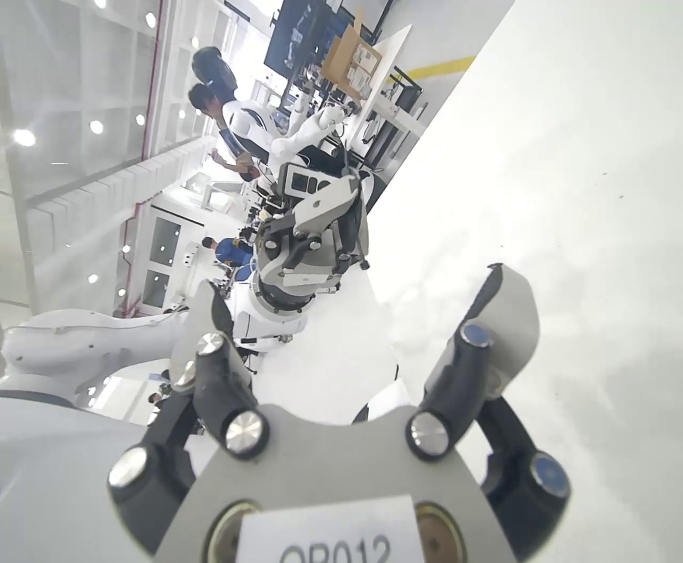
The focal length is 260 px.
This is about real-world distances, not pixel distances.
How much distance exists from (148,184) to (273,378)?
146.30 inches

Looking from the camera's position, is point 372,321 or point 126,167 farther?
point 126,167

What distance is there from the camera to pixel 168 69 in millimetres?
3478

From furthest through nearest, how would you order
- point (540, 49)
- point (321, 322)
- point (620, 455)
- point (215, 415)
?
point (321, 322), point (540, 49), point (620, 455), point (215, 415)

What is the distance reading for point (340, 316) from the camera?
2149 millimetres

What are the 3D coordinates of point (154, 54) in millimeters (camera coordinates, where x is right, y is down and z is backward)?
(-2769, -3101, -3382)

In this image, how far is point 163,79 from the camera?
3.499 m

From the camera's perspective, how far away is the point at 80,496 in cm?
23.7

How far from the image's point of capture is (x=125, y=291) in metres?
4.602

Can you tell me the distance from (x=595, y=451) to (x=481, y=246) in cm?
19.6

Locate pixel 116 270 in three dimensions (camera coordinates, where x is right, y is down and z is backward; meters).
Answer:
(-4.050, 0.011, -4.165)

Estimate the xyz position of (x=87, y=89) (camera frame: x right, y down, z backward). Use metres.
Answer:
(-3.037, -2.100, -2.714)

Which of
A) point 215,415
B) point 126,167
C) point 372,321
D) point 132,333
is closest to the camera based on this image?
point 215,415

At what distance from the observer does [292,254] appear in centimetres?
17.5

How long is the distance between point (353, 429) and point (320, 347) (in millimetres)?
2354

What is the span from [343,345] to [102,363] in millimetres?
1651

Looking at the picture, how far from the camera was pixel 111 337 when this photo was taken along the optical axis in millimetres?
423

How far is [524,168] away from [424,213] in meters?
0.149

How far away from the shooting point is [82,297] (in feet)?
11.961

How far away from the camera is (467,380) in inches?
2.68

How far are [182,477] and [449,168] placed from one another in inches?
17.20

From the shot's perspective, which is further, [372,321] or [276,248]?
[372,321]

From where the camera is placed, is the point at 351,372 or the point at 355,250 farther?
the point at 351,372
